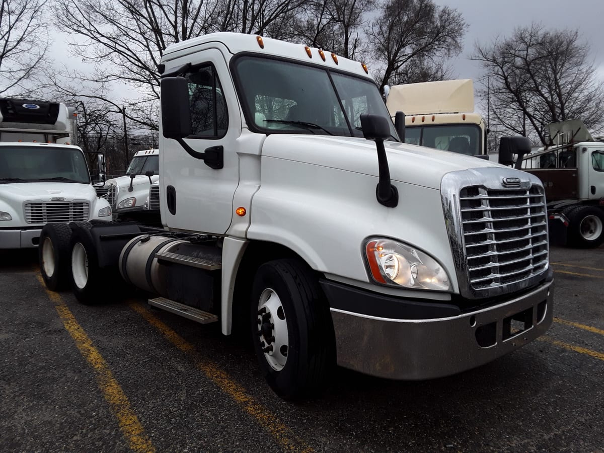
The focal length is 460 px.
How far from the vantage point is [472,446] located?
271 cm

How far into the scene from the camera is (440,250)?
8.36 feet

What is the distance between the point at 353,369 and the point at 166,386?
1.61 metres

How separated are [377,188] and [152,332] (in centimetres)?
313

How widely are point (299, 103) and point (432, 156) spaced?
1241 mm

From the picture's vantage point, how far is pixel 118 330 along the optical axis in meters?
4.84

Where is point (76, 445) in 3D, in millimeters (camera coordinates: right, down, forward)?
(-1344, 1308, 2770)

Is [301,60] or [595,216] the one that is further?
[595,216]

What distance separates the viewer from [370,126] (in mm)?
2607

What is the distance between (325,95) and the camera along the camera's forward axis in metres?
3.91

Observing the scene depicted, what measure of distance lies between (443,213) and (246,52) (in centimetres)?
213

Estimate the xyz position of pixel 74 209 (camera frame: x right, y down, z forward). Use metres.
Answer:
(-4.10, -0.31, 8.36)

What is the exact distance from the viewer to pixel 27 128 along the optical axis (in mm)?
9805

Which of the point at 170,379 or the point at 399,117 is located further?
the point at 399,117

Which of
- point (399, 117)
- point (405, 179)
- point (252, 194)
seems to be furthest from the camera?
point (399, 117)

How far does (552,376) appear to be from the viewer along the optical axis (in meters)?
3.63

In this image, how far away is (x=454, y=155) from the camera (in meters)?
3.31

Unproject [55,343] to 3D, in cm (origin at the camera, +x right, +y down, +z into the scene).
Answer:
(-238, 112, 448)

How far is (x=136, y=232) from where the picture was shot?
568 cm

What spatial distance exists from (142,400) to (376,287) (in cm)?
194

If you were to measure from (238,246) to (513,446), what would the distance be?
2.16 metres

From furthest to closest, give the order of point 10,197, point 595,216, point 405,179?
1. point 595,216
2. point 10,197
3. point 405,179

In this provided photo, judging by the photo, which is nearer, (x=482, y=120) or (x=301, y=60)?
(x=301, y=60)
